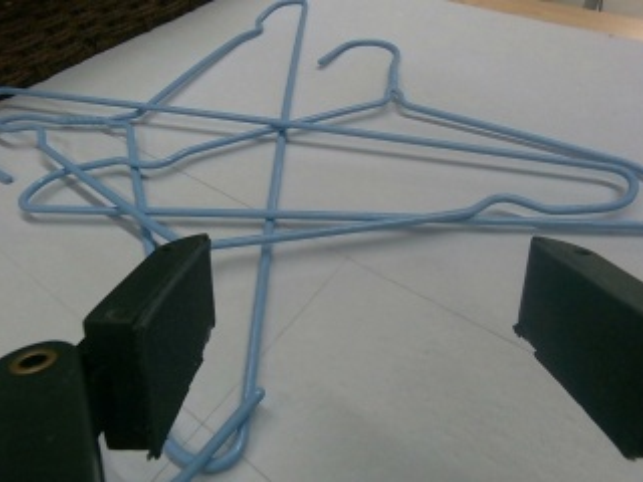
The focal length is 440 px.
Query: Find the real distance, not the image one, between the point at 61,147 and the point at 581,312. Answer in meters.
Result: 0.293
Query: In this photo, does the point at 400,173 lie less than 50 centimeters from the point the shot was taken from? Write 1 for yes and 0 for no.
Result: 1
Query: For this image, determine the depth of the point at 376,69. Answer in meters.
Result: 0.318
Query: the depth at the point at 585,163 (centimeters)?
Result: 23.6
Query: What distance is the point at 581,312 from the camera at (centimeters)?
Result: 7.9
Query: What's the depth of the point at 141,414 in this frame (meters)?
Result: 0.067
